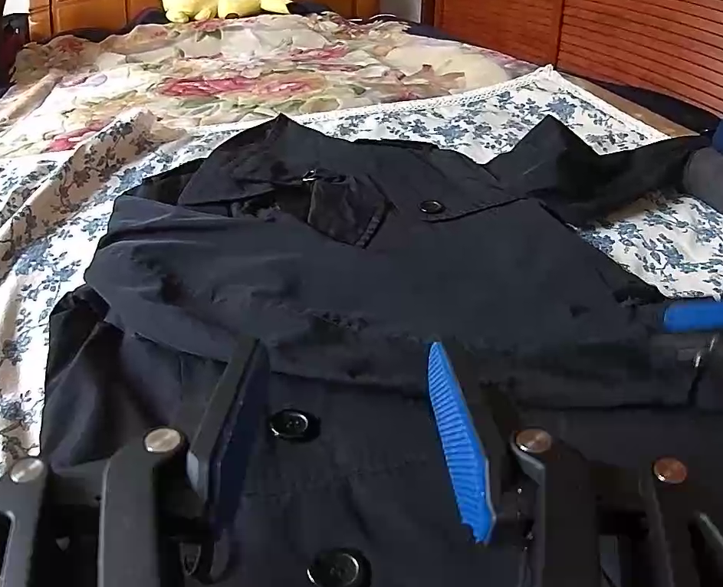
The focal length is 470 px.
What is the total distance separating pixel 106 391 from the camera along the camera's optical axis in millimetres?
253

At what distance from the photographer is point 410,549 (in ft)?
0.62

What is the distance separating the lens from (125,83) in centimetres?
95.2

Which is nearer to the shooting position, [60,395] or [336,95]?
[60,395]

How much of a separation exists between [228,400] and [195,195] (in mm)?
419

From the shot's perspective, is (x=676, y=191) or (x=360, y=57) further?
(x=360, y=57)

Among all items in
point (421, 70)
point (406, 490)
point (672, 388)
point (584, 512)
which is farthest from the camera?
point (421, 70)

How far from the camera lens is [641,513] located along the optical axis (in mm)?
61

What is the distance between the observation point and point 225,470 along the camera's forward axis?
0.237 feet

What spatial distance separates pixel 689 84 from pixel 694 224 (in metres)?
0.51

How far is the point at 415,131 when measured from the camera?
26.23 inches

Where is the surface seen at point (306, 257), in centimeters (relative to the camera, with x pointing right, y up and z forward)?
(-4.5, 2.9, 37.9)

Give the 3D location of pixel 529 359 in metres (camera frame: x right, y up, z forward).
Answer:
(0.103, -0.043, 0.277)

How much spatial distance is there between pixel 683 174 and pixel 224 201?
554 mm

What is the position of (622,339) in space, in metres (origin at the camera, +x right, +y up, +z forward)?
(0.168, -0.034, 0.271)

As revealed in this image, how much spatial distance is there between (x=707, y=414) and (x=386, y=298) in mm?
244

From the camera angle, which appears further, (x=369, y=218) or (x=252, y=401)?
(x=369, y=218)

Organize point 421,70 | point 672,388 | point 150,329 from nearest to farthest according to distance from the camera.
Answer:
1. point 672,388
2. point 150,329
3. point 421,70

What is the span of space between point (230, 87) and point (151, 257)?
27.39 inches

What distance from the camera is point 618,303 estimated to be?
0.32 metres

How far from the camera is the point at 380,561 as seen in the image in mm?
184

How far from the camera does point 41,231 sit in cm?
42.5
